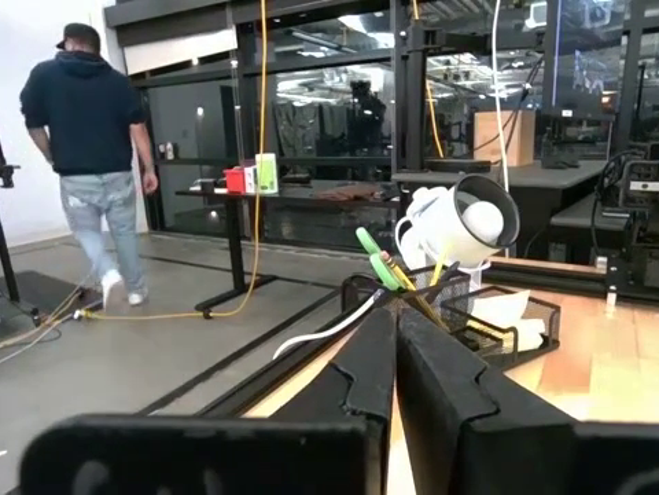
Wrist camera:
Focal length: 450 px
> Find the distance between the person at pixel 92,164 and the camera. Round it.
2.5 metres
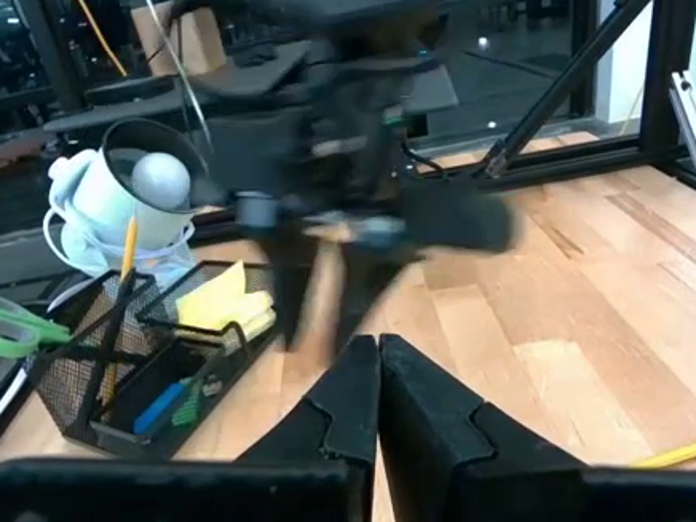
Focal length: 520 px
> Find the distance between the upright pencil at pixel 126,259 and the camera. Round it.
0.4 metres
